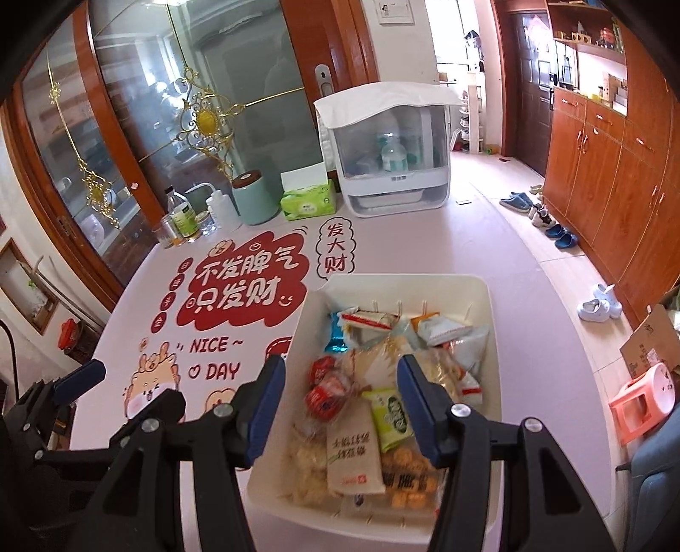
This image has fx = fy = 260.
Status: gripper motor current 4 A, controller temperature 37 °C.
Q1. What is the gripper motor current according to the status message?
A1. The gripper motor current is 4 A.

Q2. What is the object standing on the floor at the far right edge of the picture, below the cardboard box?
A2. A pink and white plastic stool

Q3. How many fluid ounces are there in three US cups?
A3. There are 24 US fluid ounces in three US cups.

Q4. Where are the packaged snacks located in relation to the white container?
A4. The packaged snacks are in the white container.

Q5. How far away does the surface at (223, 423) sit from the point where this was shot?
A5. approximately 67 mm

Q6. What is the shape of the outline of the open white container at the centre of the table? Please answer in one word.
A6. Rectangular

